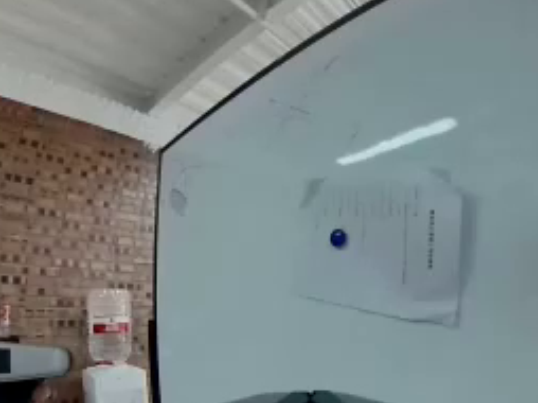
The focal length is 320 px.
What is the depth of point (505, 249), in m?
0.357
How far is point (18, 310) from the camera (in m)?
1.447
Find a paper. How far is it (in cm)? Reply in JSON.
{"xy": [375, 242], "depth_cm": 47.5}
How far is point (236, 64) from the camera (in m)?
1.926
